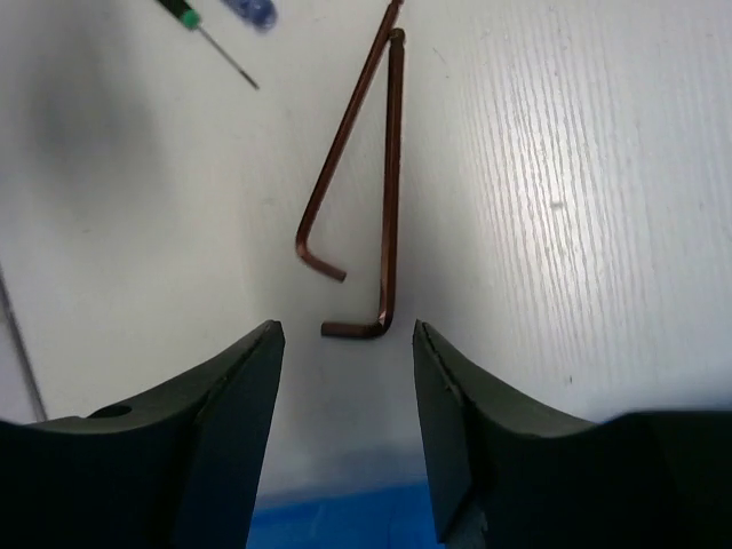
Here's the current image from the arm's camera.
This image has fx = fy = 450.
**Question:** Imagine showing someone this image flipped left-to-right; which object would they see farther right, the hex key located at 324,268 or the screwdriver located at 189,17?
**Answer:** The screwdriver

**Question:** Which way would a fan aimed from the hex key located at 324,268 at the screwdriver located at 189,17 push the air, left or right as seen by the camera?
**Answer:** Left

**Question:** If you rotated this photo by 180 degrees, would the hex key located at 324,268 be the lower of the two, compared with the screwdriver located at 189,17?
**Answer:** No

**Question:** If a banner gradually covered the image from the top down, which of the hex key located at 324,268 or the thin metal rod located at 224,54 would be hidden first?
**Answer:** The thin metal rod

